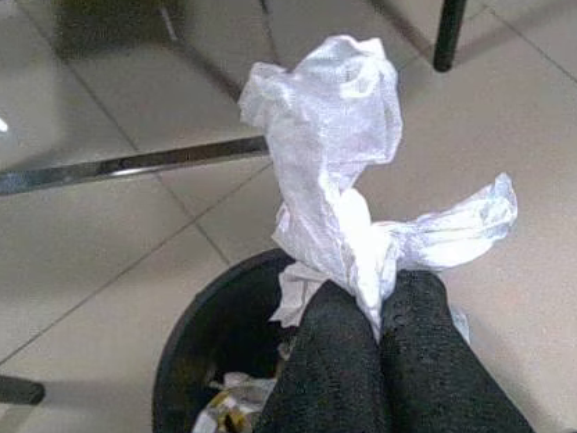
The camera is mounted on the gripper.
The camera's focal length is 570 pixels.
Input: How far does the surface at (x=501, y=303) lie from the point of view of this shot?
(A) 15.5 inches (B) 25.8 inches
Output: B
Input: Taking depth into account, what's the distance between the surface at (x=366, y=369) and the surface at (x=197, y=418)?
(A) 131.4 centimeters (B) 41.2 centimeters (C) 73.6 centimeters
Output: B
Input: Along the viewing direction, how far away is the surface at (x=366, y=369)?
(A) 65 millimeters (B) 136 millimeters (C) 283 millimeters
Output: A
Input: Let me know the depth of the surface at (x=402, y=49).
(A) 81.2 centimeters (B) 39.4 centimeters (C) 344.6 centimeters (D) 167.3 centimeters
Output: A
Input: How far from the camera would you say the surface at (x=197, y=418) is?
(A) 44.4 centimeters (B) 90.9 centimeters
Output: A
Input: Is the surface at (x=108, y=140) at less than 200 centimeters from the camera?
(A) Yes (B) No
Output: A
